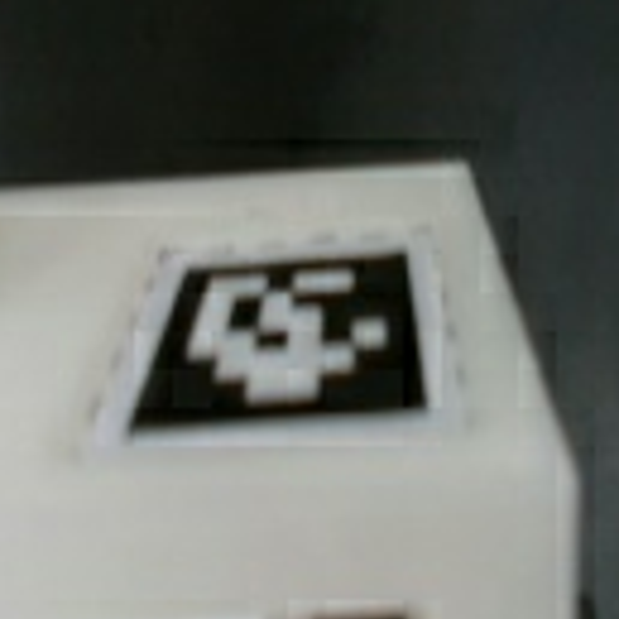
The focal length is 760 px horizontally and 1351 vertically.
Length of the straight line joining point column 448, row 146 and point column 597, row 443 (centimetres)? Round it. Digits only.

4

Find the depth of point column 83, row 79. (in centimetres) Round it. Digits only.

13

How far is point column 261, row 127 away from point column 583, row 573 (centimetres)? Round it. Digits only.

8

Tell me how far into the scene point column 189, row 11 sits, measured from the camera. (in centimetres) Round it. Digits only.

13

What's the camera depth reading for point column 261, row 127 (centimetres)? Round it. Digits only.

13

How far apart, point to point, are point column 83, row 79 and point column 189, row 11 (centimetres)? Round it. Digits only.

2

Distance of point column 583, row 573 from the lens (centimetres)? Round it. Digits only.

15

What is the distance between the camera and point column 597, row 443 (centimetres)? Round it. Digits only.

14

